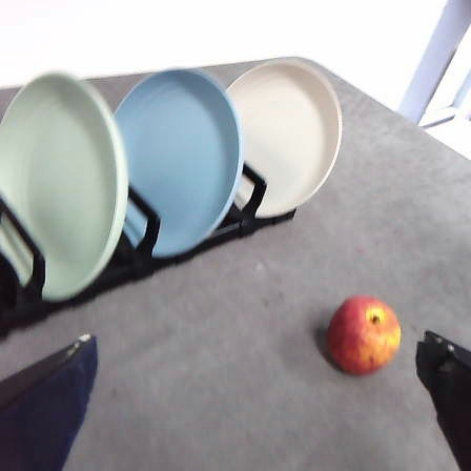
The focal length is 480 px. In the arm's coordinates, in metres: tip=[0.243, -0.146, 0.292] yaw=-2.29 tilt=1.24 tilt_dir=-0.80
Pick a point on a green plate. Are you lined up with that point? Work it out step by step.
Green plate: pixel (61, 181)
Going straight down, the gripper lands: below the image
Error right in the image ≈ -0.155 m
Error up in the image ≈ 0.319 m
Image right, in the arm's axes = (cos(yaw), sin(yaw)) = (cos(-2.29), sin(-2.29)) = (-0.659, -0.752)
Image up, in the arm's axes = (-sin(yaw), cos(yaw)) = (0.752, -0.659)
Move = error right × image right + error up × image up = -0.155 × (-0.659, -0.752) + 0.319 × (0.752, -0.659) = (0.342, -0.094) m
New position = tip + move = (0.243, -0.146) + (0.342, -0.094) = (0.585, -0.240) m
Length of the move = √(0.342² + (-0.094)²) = 0.355 m
Lined up (within 0.02 m)? 0.355 ≥ 0.02, so no
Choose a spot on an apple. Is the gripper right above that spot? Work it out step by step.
Apple: pixel (364, 334)
Going straight down, the gripper lands: below the image
Error right in the image ≈ 0.156 m
Error up in the image ≈ 0.219 m
Image right, in the arm's axes = (cos(yaw), sin(yaw)) = (cos(-2.29), sin(-2.29)) = (-0.659, -0.752)
Image up, in the arm's axes = (-sin(yaw), cos(yaw)) = (0.752, -0.659)
Move = error right × image right + error up × image up = 0.156 × (-0.659, -0.752) + 0.219 × (0.752, -0.659) = (0.062, -0.262) m
New position = tip + move = (0.243, -0.146) + (0.062, -0.262) = (0.305, -0.408) m
Length of the move = √(0.062² + (-0.262)²) = 0.269 m
Lined up (within 0.02 m)? 0.269 ≥ 0.02, so no
